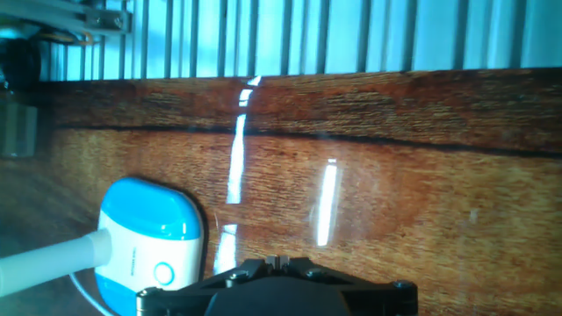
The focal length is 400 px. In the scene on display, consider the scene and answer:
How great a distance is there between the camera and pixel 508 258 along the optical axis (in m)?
0.304

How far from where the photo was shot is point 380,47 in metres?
0.347

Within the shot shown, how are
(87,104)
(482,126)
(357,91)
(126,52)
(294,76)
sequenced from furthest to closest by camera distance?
(87,104), (126,52), (294,76), (357,91), (482,126)

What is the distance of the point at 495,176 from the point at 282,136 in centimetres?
19.1

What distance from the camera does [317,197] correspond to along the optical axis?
0.381m

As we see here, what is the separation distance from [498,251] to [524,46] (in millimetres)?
156

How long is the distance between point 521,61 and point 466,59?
37 mm

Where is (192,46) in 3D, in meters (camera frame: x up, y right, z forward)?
(0.122, -0.103, 0.450)

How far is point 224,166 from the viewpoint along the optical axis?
43.5cm

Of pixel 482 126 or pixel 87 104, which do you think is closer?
pixel 482 126

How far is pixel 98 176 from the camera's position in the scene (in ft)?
1.771

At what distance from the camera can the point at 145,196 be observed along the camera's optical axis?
46.0 cm

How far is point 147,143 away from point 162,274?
0.520 ft

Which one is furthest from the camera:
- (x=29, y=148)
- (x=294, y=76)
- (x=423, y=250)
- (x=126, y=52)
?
(x=29, y=148)

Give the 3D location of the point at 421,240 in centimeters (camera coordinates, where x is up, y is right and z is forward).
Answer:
(-7.2, 11.6, 33.5)

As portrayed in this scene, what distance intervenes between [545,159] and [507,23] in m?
0.105

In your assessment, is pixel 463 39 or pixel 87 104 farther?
pixel 87 104

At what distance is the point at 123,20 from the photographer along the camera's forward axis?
0.494m

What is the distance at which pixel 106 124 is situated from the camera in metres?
0.527

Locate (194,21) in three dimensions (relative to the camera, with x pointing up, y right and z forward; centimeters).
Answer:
(14.9, -10.0, 44.8)

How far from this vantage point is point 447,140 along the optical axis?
323 mm

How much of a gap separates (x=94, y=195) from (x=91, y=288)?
132mm

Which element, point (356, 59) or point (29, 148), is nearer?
point (356, 59)
